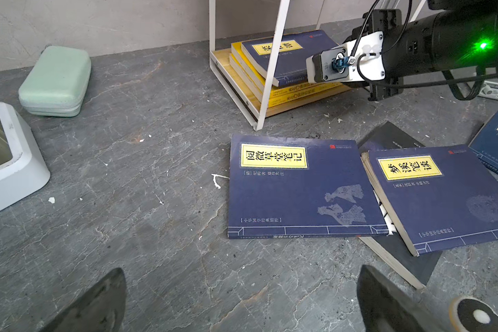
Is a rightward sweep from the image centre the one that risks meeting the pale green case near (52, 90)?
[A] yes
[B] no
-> B
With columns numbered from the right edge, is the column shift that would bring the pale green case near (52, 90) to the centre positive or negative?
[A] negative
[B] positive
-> A
